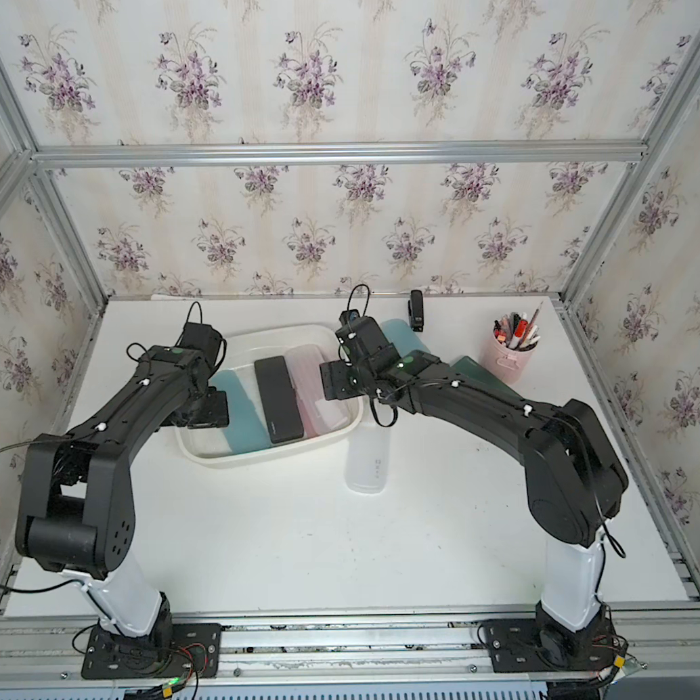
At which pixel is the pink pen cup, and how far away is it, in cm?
(514, 337), 101.1 cm
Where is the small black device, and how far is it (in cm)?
(416, 307), 118.4 cm
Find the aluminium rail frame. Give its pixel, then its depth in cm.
(690, 678), 76.1 cm
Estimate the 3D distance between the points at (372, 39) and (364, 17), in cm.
3.9
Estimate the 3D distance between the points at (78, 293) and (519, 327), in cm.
100.6
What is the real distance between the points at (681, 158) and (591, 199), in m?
0.171
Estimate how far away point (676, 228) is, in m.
0.942
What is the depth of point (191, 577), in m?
0.955
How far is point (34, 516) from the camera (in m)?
0.468
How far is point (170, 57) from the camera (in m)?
0.857
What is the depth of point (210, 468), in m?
0.924
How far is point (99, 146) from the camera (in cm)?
96.3
